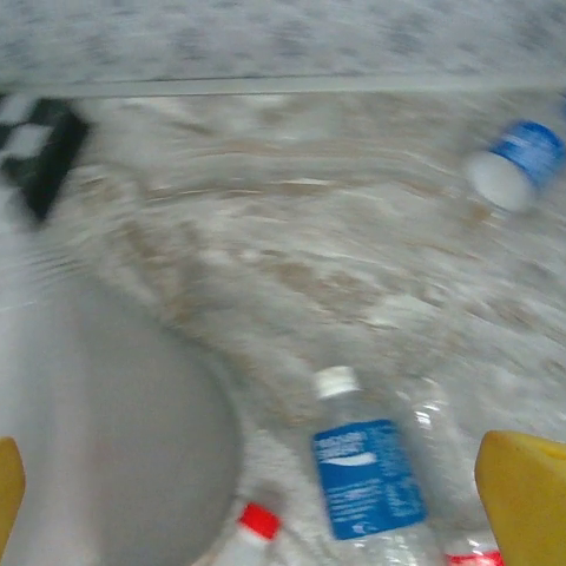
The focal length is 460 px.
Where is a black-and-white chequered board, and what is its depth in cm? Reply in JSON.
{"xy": [22, 140], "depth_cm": 51.3}
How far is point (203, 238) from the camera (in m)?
0.46
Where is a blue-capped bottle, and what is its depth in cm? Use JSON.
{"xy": [509, 173], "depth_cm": 37.5}
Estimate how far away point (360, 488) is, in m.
0.30
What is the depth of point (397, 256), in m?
0.41
